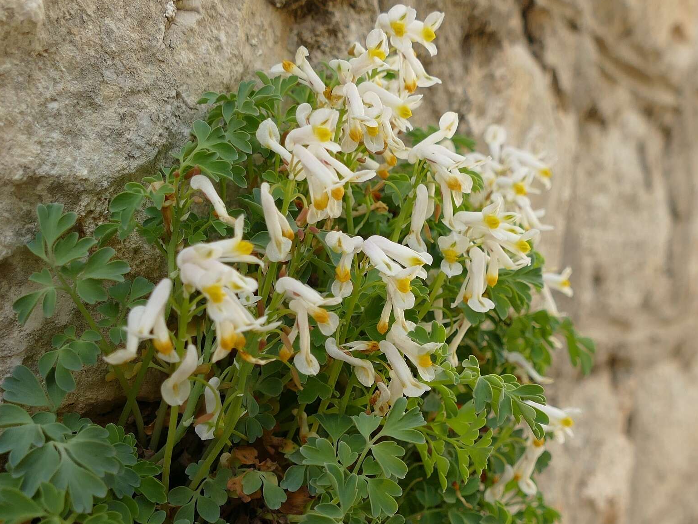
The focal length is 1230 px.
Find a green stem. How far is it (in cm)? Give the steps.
Pixel: (103, 345)
Edges: (56, 269), (144, 427)
Size in the image = √((144 - 56)² + (427 - 269)²) = 181 px
Real size ≈ 3.0 cm
Distance = focal length × real size / size in the image = 1230 × 3.0 / 181 = 20.4 cm
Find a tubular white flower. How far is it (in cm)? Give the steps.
Pixel: (148, 327)
Edges: (121, 364), (170, 280)
Size in the image = √((170 - 121)² + (364 - 280)²) = 97 px
Real size ≈ 1.5 cm
Distance = focal length × real size / size in the image = 1230 × 1.5 / 97 = 19.0 cm
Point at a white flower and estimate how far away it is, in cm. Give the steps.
Pixel: (302, 312)
Edges: (301, 281), (313, 374)
Size in the image = √((313 - 301)² + (374 - 281)²) = 94 px
Real size ≈ 1.5 cm
Distance = focal length × real size / size in the image = 1230 × 1.5 / 94 = 19.6 cm
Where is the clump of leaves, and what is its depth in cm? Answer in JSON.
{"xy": [270, 463], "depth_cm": 21.7}
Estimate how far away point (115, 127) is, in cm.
21.5
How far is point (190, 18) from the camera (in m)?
0.23
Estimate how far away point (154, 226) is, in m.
0.21
